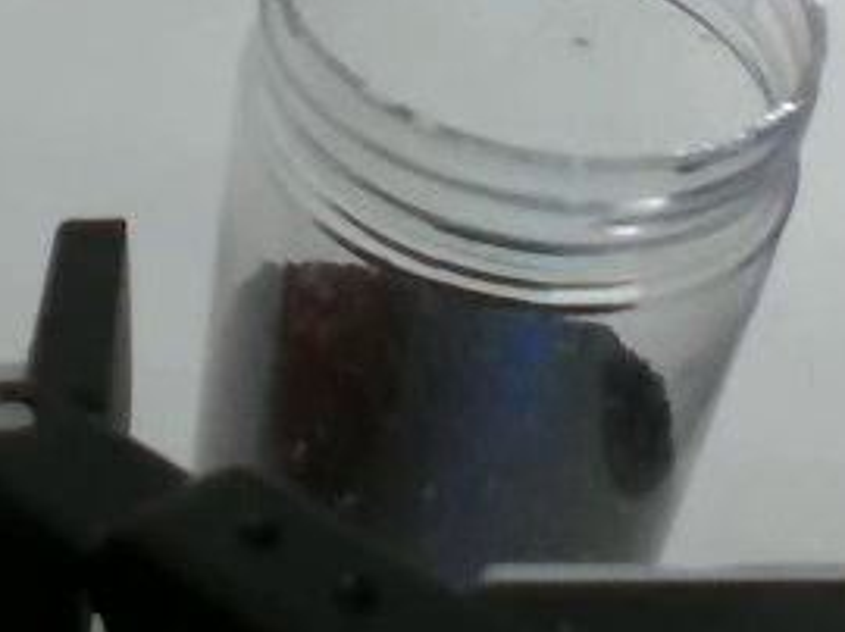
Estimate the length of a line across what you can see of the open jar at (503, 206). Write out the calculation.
True size ~ 6.0 cm
Edge pixels: (232, 144), (768, 268)
Apparent size = sqrt((768 - 232)**2 + (268 - 144)**2) = 550 px
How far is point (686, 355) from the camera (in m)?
0.204
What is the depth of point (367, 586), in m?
0.112
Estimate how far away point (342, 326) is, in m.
0.203
